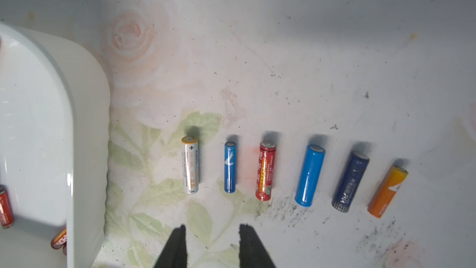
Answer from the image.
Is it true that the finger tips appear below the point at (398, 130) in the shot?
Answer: yes
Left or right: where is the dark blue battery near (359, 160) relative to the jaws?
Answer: right
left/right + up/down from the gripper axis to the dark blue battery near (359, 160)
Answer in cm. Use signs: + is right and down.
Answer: 11.9, 2.5
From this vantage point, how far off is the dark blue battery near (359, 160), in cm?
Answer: 17.5
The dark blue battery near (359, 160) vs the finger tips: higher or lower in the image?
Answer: higher
